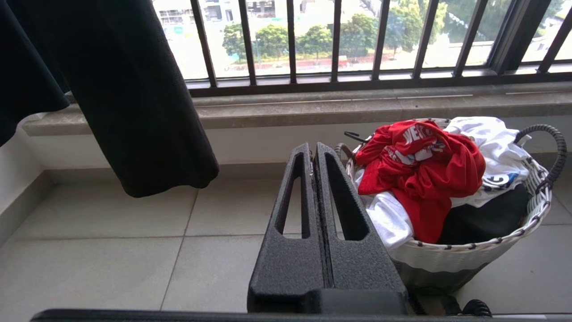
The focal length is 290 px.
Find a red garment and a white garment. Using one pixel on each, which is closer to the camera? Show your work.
Red garment: at (426, 163), depth ≈ 50.5 cm
White garment: at (485, 129), depth ≈ 62.6 cm
Comparison: 50.5 < 62.6
Closer to the camera: red garment
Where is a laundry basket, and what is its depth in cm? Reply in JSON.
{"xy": [441, 266], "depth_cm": 52.1}
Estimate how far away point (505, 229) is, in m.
0.493
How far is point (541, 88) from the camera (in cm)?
87.3
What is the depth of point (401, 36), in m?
0.840
